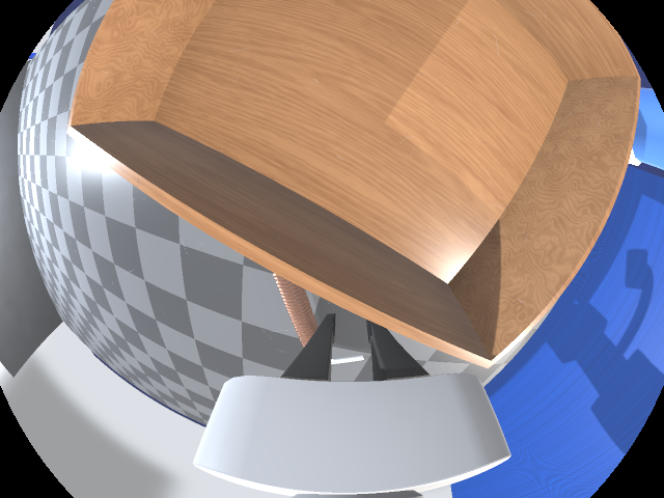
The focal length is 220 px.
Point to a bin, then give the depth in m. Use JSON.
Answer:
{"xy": [377, 145], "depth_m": 0.106}

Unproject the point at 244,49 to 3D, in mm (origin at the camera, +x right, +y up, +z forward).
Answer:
(-50, 114, 84)

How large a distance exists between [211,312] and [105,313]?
26.5 centimetres

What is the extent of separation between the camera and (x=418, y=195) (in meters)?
0.115

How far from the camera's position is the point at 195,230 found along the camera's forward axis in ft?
0.453

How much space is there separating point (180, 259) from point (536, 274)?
0.761ft

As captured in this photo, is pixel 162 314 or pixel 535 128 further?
pixel 162 314

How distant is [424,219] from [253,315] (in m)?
0.144

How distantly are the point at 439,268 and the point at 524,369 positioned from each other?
1.576 ft

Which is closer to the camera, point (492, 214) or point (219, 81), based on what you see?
point (219, 81)

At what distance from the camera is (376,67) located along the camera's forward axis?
87 mm

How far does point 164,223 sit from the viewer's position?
137mm

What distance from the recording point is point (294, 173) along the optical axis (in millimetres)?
116

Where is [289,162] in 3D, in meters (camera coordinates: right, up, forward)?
(-0.023, 0.047, 0.113)

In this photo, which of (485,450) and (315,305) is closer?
(485,450)

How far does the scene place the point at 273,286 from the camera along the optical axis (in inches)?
5.99

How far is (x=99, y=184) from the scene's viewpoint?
0.125m

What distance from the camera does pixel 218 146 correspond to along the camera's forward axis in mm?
110
